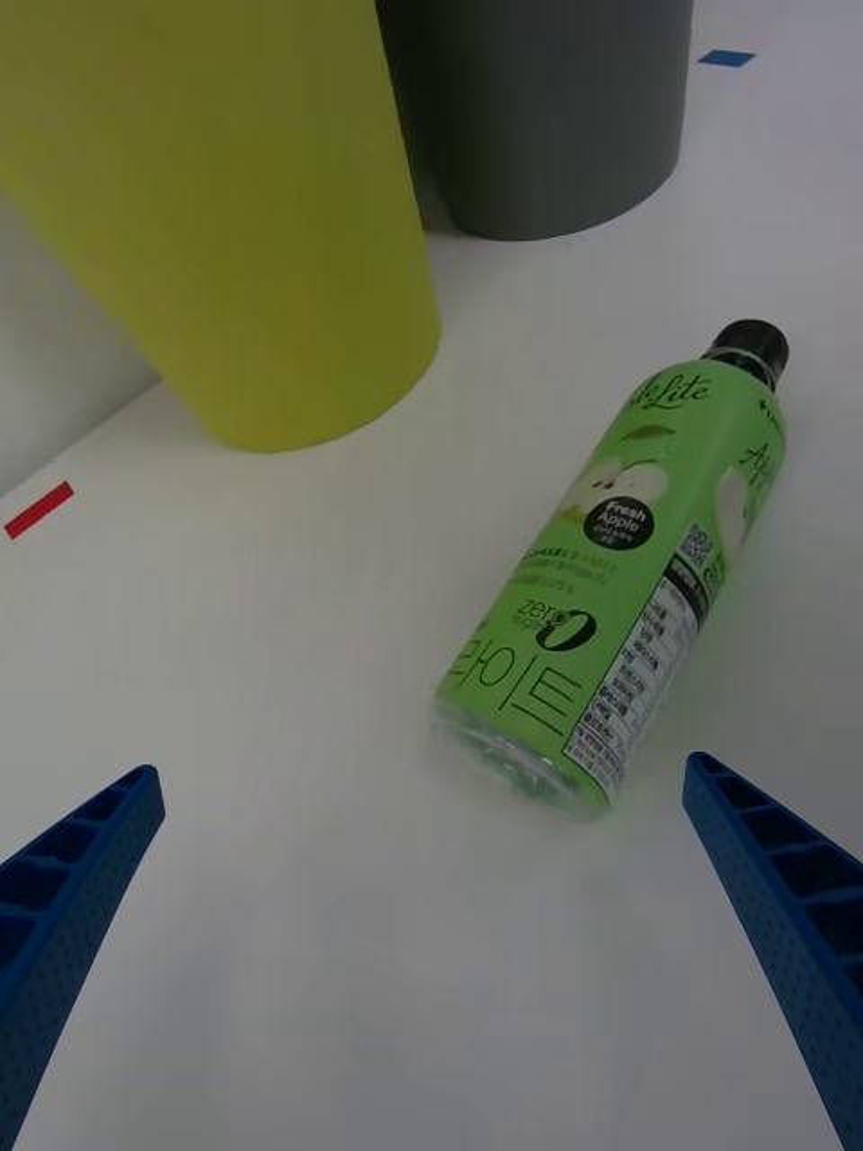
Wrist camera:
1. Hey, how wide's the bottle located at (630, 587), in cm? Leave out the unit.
6.0
